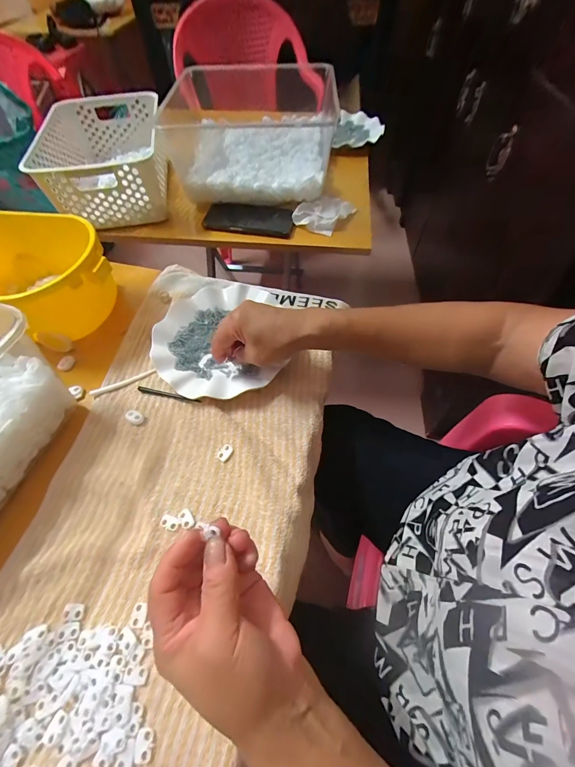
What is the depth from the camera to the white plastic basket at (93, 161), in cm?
61.9
